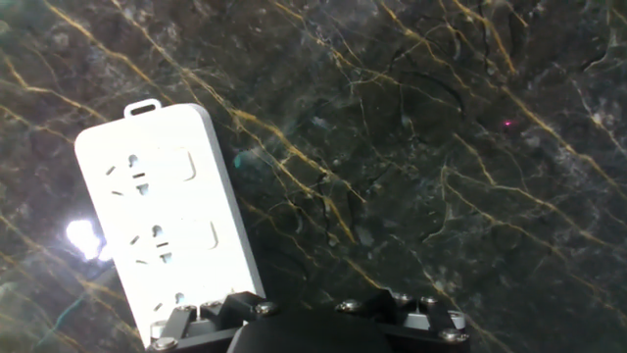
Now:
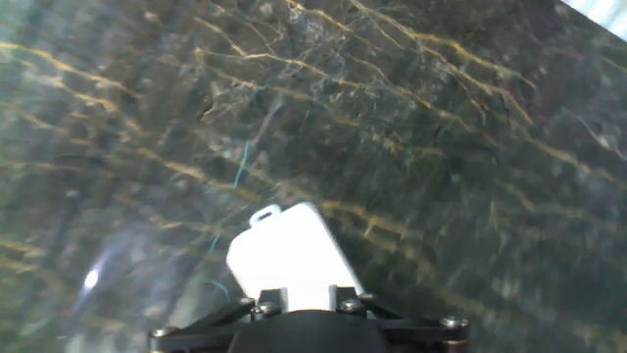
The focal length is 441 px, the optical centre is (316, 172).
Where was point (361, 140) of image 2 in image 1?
[301, 40]
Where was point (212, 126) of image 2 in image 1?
out of view
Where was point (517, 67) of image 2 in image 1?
out of view
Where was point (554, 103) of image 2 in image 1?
[547, 54]
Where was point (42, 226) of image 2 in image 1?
out of view
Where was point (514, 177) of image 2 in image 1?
[479, 137]
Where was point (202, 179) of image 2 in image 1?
[89, 39]
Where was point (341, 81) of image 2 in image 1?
out of view
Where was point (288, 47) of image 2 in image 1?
out of view
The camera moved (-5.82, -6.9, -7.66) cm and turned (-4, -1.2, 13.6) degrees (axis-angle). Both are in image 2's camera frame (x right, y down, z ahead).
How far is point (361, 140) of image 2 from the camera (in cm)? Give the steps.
Same point in image 1: (301, 40)
Lens distortion: small
With the camera's turn undone = (301, 40) rotated by (4, 1.2, -13.6) degrees = (275, 13)
Parallax in y = 13 − 140 = -127 px
Pixels from centre = 13 − 172 = -159 px
Depth = (focal length × move down − pixels from centre × move ahead) / parallax = (441 × (-6.9) − (-159) × (-7.66)) / (-127) = (-3042.9 − 1217.94) / (-127) = -4260.84 / (-127) = 33.5 cm
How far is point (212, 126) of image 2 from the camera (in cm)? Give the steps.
Same point in image 1: out of view, so can't triangulate
Estimated depth ≈ 32.9 cm
